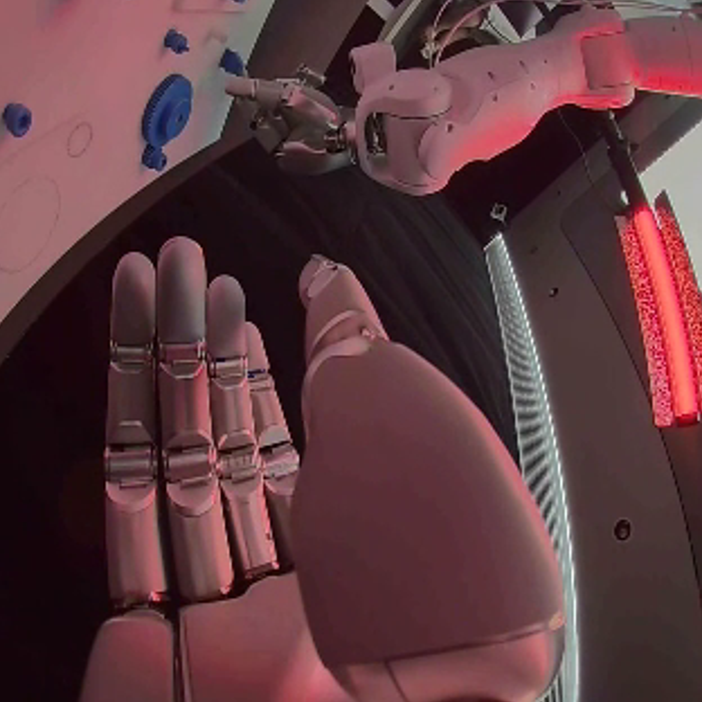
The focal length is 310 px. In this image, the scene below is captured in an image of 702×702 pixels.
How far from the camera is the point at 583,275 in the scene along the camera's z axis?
1.669 m

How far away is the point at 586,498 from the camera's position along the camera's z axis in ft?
3.492

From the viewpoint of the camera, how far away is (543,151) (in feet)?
7.770

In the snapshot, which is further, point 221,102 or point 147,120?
point 221,102

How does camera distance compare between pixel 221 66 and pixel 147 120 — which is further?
pixel 221 66

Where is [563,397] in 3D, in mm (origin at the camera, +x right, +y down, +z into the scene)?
(1173, 175, 1436)

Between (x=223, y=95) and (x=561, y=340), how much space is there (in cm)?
196.2

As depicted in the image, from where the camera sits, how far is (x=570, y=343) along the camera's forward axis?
1558mm

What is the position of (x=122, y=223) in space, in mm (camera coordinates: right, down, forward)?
(-274, -132, 296)

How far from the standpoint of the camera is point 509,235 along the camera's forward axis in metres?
2.687

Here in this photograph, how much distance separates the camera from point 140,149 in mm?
231

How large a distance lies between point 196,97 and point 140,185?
0.099m

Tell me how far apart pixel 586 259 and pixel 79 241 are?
2.425 meters

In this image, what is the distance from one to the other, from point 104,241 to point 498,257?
2.882 meters

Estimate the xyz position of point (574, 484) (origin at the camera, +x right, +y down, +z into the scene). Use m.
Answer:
(1.059, 0.470, 1.146)

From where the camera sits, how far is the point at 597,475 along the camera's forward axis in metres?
1.068

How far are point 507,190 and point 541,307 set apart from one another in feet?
3.899

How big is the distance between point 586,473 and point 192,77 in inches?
65.65

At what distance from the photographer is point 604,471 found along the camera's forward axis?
3.450 ft

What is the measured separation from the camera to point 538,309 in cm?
192.5
